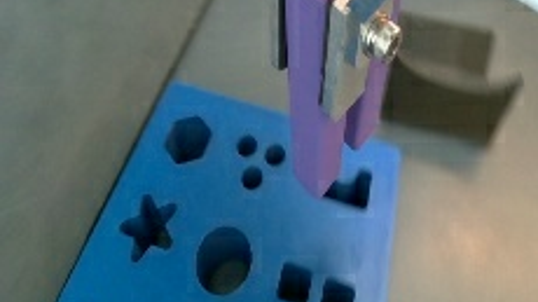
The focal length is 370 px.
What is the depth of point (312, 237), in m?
0.290
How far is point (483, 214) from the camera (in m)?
0.355
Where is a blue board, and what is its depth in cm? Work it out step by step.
Position in the image: (211, 298)
Endpoints: (79, 257), (386, 290)
Apparent span = √((386 − 79)² + (290 − 257)²) = 309 px
Physical span ≈ 23.5 cm
Distance = focal length × physical span ÷ apparent span = 370 × 23.5 ÷ 309 = 28.1 cm
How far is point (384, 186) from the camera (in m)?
0.312
